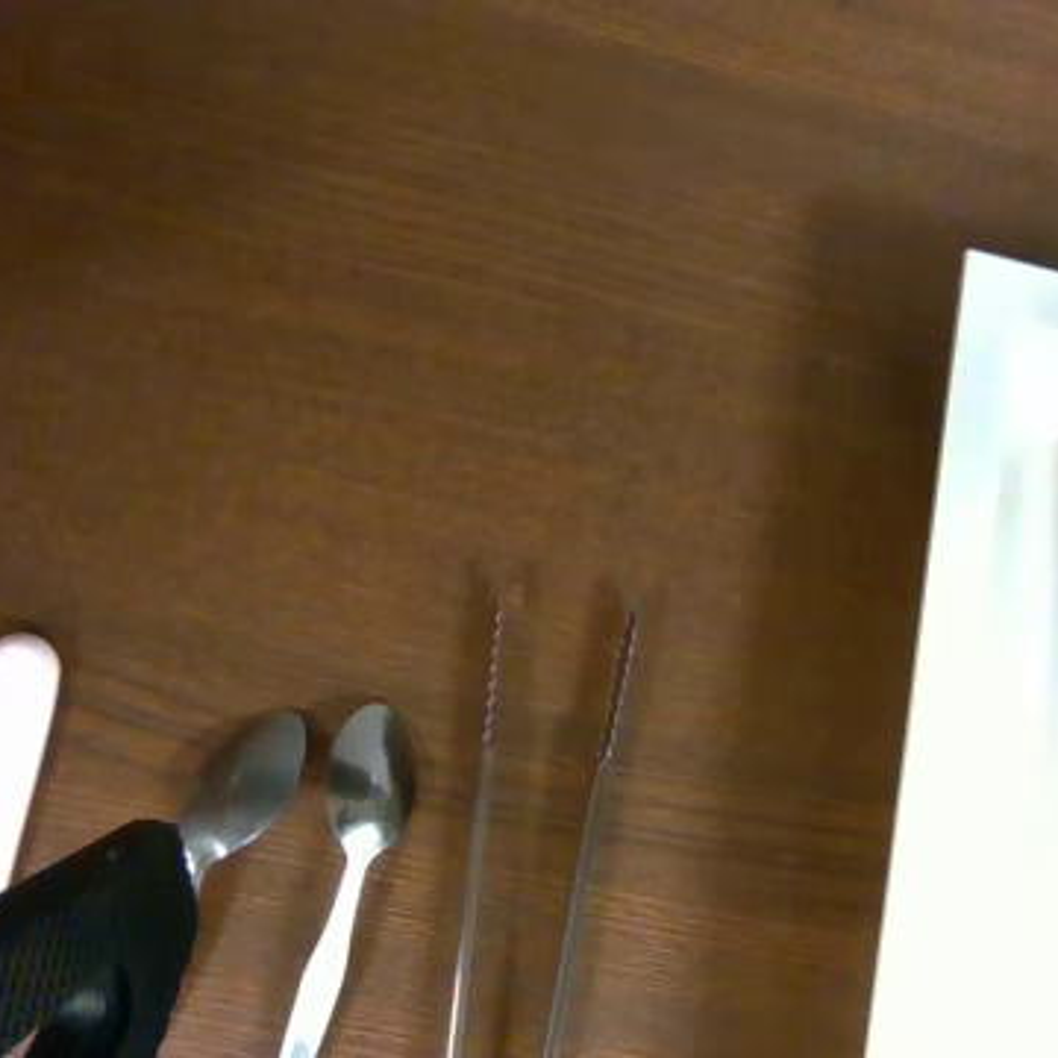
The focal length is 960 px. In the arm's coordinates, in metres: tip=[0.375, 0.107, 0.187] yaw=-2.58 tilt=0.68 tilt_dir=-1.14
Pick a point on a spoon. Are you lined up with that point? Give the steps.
Spoon: at (368, 765)
Where the gripper would land if it went straight down: (574, 785)
Error right in the picture ≈ -0.061 m
Error up in the picture ≈ 0.005 m
Picture right, in the arm's axes = (cos(yaw), sin(yaw)) = (cos(-2.58), sin(-2.58)) = (-0.846, -0.533)
Picture up, in the arm's axes = (-sin(yaw), cos(yaw)) = (0.533, -0.846)
Move = error right × picture right + error up × picture up = -0.061 × (-0.846, -0.533) + 0.005 × (0.533, -0.846) = (0.054, 0.028) m
New position = tip + move = (0.375, 0.107) + (0.054, 0.028) = (0.429, 0.135) m
Length of the move = √(0.054² + 0.028²) = 0.061 m
Lined up (within 0.02 m)? 0.061 ≥ 0.02, so no
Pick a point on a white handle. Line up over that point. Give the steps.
White handle: at (324, 980)
Where the gripper would land if it went straight down: (574, 785)
Error right in the picture ≈ -0.070 m
Error up in the picture ≈ -0.054 m
Picture right, in the arm's axes = (cos(yaw), sin(yaw)) = (cos(-2.58), sin(-2.58)) = (-0.846, -0.533)
Picture up, in the arm's axes = (-sin(yaw), cos(yaw)) = (0.533, -0.846)
Move = error right × picture right + error up × picture up = -0.070 × (-0.846, -0.533) + (-0.054) × (0.533, -0.846) = (0.030, 0.083) m
New position = tip + move = (0.375, 0.107) + (0.030, 0.083) = (0.405, 0.190) m
Length of the move = √(0.030² + 0.083²) = 0.088 m
Lined up to begin with (within 0.02 m)? 0.088 ≥ 0.02, so no
